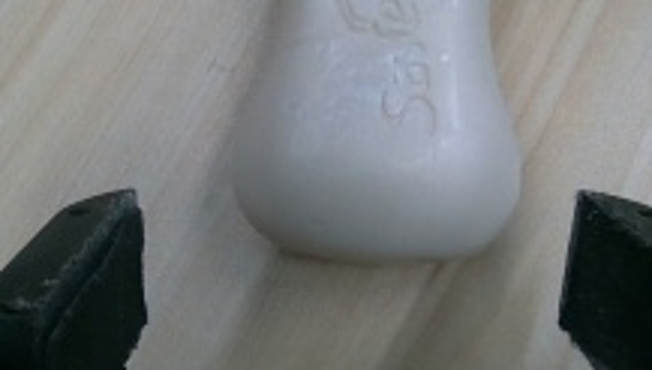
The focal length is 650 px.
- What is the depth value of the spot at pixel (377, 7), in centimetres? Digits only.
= 11.2
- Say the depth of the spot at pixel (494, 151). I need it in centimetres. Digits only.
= 11.1
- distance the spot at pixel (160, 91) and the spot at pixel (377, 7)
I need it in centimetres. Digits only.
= 5.6
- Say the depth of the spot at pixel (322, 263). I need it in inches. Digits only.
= 5.2
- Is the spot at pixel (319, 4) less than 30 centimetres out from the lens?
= yep
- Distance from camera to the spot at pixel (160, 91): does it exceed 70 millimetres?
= yep
